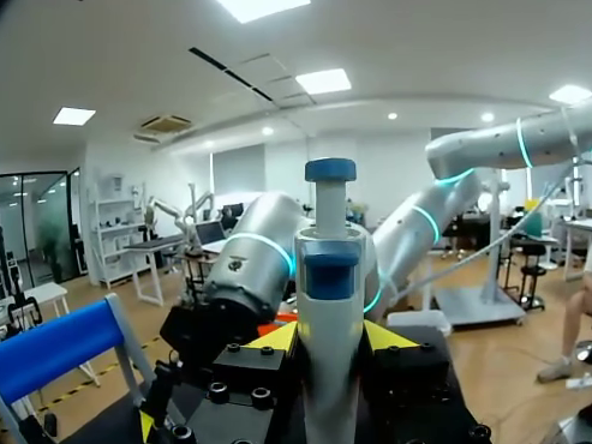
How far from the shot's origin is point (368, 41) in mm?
1899

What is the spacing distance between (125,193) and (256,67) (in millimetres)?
3521

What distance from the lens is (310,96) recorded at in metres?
3.393

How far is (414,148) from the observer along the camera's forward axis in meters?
4.717

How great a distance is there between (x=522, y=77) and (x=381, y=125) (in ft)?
9.859

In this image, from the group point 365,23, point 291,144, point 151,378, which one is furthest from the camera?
point 291,144

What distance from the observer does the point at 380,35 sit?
176.8cm

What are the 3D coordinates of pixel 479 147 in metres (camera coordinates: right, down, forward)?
(0.352, -0.152, 0.387)

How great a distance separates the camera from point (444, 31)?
149.2cm

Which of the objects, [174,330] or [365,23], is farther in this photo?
[365,23]

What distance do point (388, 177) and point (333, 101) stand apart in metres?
2.122

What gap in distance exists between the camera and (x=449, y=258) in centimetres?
366.5

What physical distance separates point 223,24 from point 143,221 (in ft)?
13.571

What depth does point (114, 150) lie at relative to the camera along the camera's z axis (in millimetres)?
3854

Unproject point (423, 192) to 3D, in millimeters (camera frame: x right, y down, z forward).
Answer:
(250, -60, 459)

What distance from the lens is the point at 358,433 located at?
30.8 cm

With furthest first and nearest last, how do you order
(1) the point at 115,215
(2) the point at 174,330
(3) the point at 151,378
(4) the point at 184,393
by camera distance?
1. (1) the point at 115,215
2. (4) the point at 184,393
3. (3) the point at 151,378
4. (2) the point at 174,330

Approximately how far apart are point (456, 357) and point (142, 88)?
13.088 ft

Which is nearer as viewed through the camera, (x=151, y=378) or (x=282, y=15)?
(x=151, y=378)

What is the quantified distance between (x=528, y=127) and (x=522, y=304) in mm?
2438

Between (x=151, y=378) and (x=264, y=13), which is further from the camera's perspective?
(x=264, y=13)

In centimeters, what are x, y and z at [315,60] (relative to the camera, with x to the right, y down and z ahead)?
(15.3, -172.8, 232.9)

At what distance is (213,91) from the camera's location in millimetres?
2889
